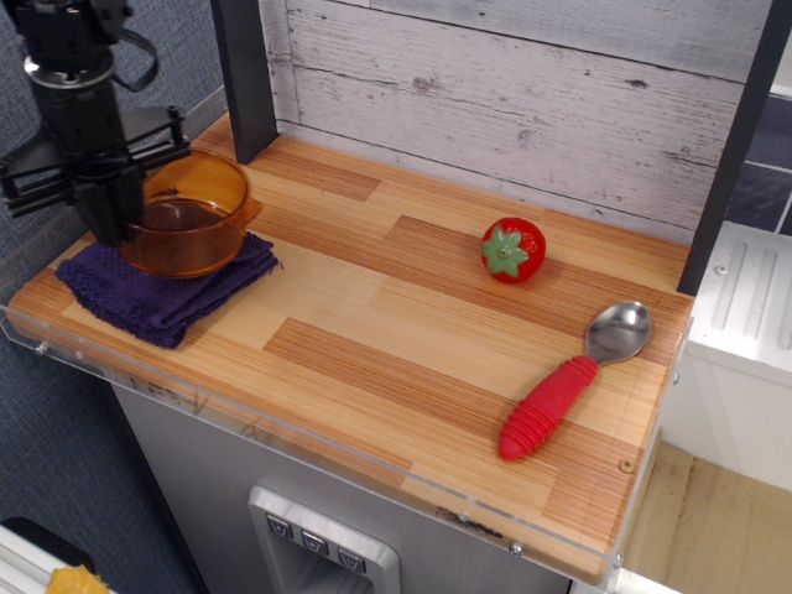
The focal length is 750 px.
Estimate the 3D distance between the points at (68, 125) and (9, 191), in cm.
4.8
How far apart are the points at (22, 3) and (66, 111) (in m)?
0.053
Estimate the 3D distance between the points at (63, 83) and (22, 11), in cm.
3.3
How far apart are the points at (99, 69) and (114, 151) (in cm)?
4.8
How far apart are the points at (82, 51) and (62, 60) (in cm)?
1.2
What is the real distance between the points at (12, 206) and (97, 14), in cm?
11.3
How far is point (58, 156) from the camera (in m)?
0.381
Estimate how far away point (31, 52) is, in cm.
34.4
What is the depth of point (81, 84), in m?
0.348
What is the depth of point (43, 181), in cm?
39.4
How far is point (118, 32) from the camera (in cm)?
35.8
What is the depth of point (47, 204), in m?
0.395
